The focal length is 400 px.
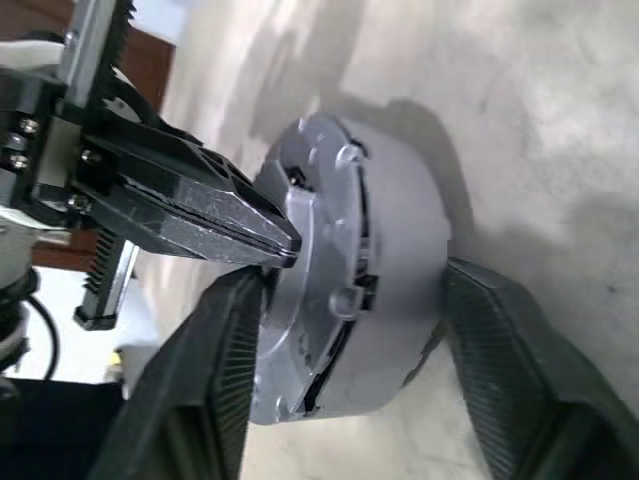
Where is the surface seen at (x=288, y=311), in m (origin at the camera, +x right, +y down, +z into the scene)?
(-0.007, 0.018, 0.098)

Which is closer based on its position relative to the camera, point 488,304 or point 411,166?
point 488,304

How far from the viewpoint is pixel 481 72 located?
0.103 metres

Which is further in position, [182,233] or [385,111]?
[385,111]

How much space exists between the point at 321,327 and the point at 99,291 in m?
0.097

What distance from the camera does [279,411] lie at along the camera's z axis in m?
0.098

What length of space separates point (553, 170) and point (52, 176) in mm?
127

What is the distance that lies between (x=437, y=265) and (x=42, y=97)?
4.37 inches

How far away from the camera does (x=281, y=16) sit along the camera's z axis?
22.6 cm

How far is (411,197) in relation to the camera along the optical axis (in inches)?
3.74

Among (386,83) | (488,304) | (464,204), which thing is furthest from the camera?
(386,83)

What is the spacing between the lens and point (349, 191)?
3.52 inches

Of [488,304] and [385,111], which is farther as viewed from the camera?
[385,111]

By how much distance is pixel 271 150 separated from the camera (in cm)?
13.3

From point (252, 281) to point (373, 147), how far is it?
44 mm

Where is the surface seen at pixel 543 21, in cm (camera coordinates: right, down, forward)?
(5.3, -5.1, 9.0)

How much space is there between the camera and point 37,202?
0.108m

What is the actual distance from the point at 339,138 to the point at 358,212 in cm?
2.3

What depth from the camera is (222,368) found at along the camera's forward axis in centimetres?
6.4

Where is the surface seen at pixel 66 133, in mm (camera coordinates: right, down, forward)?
(-69, -30, 108)

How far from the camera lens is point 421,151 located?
0.119m

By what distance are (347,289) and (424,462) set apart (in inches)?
2.02

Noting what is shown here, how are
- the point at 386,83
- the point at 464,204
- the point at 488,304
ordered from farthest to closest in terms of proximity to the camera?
the point at 386,83
the point at 464,204
the point at 488,304
